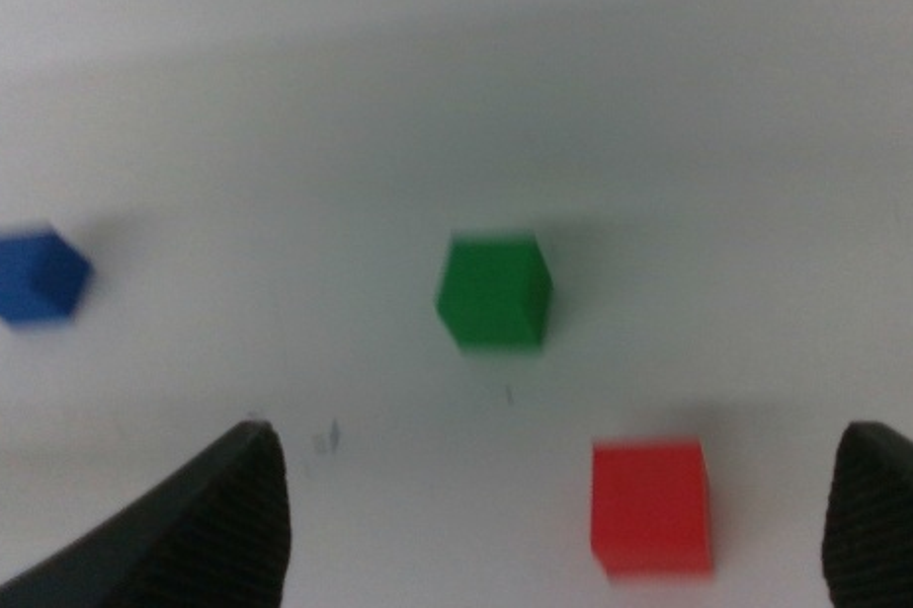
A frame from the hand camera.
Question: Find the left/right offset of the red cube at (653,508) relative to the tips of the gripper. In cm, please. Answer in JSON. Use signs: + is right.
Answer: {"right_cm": 5.6}

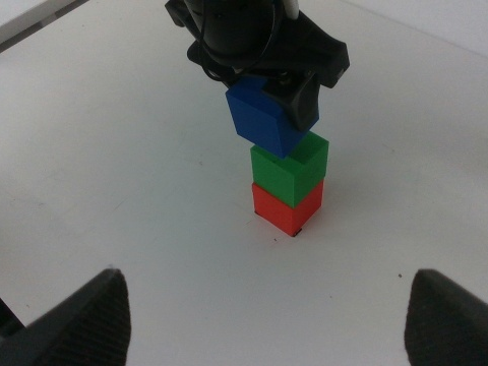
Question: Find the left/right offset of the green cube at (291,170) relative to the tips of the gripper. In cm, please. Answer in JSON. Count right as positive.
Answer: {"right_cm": 3.2}

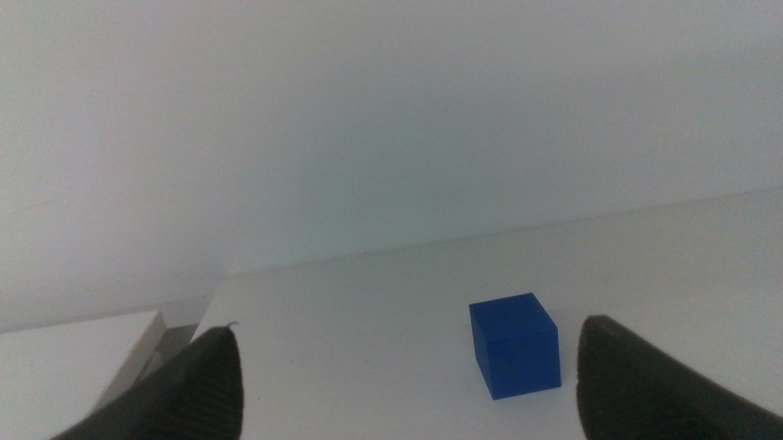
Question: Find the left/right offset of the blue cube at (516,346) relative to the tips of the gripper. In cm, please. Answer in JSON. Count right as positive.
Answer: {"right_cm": 8.1}

